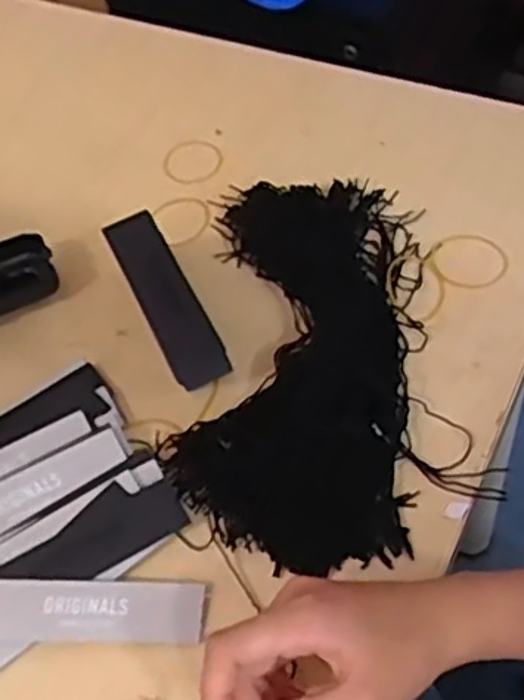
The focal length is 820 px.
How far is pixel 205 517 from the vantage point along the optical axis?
463 millimetres

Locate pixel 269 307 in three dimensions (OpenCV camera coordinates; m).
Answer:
(0.006, -0.027, 0.557)

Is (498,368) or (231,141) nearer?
(498,368)

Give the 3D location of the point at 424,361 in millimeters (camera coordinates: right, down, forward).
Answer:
(103, 7, 511)

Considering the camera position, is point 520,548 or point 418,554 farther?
point 520,548

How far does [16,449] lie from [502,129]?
413 millimetres

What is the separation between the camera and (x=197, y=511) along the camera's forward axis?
0.466 meters

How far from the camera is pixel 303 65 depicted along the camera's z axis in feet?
2.286

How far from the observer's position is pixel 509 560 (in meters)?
1.160

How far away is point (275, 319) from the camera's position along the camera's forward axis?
548mm

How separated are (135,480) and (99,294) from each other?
6.38 inches

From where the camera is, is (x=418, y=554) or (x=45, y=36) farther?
(x=45, y=36)

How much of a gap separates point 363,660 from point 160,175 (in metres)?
0.422

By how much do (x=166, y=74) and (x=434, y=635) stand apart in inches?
20.28

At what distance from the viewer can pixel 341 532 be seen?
444 millimetres

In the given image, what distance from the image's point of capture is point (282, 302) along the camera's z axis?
0.557 meters

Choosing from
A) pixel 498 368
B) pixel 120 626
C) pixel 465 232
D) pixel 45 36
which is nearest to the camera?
pixel 120 626

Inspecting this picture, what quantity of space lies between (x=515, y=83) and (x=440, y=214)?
3.676 ft

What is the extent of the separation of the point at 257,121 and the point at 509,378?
0.294 meters

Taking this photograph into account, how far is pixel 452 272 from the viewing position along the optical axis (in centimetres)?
55.3

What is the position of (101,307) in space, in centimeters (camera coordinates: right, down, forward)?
(-10.7, -2.7, 57.8)

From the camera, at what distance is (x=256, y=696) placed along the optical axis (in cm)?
36.7

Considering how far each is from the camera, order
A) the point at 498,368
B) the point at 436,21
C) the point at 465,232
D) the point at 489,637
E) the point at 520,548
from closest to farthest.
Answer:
the point at 489,637
the point at 498,368
the point at 465,232
the point at 520,548
the point at 436,21
